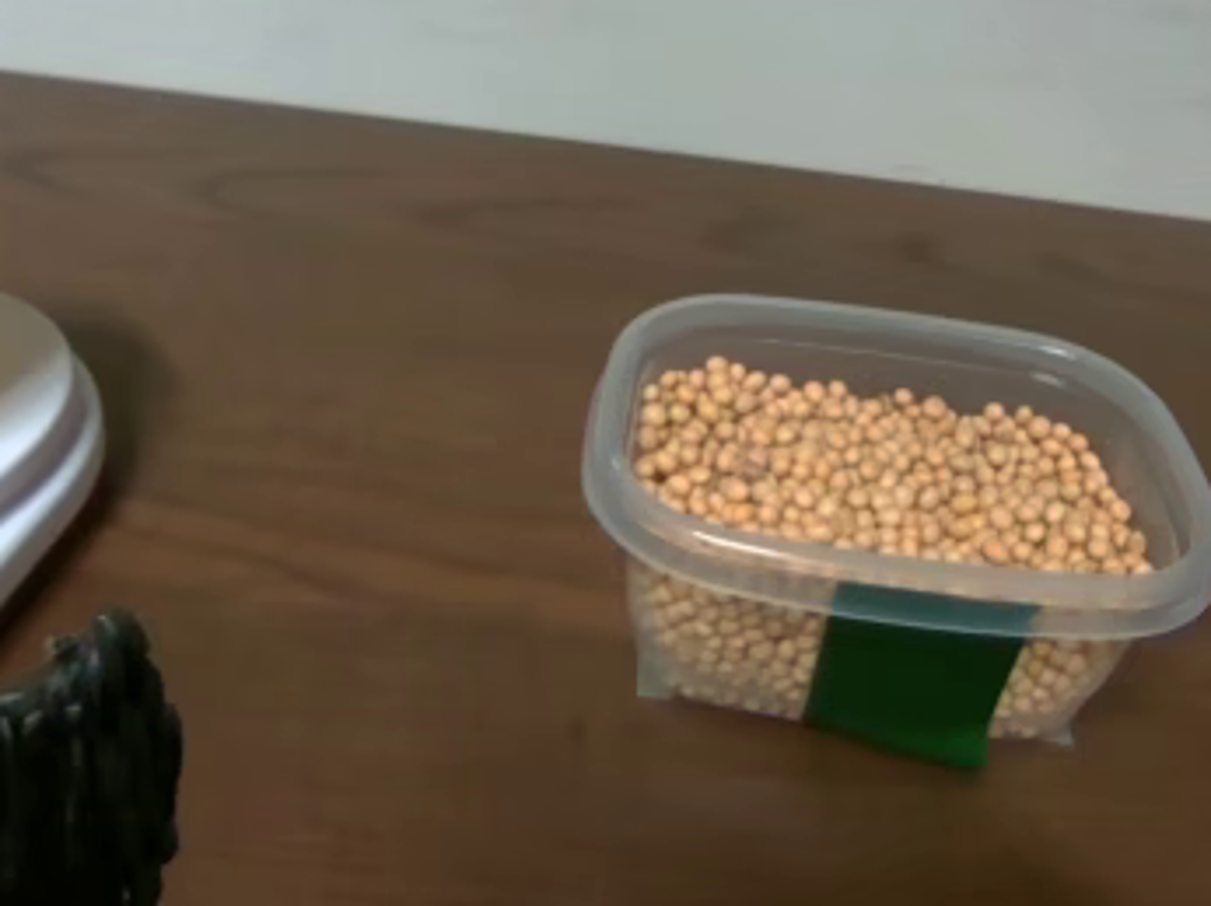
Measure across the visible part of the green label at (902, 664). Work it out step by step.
True size ≈ 4.5 cm
Edge pixels: (825, 645), (1001, 689)
Apparent size = sqrt((1001 - 825)^2 + (689 - 645)^2) = 181 px
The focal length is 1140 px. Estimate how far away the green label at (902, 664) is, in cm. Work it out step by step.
Distance from the camera = focal length * true size / apparent size = 1140 * 4.5 / 181 = 28.3 cm
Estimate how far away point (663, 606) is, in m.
0.280
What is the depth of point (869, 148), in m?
0.619
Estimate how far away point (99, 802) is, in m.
0.087
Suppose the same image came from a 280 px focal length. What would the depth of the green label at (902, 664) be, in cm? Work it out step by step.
Distance from the camera = focal length * true size / apparent size = 280 * 4.5 / 181 = 7.0 cm
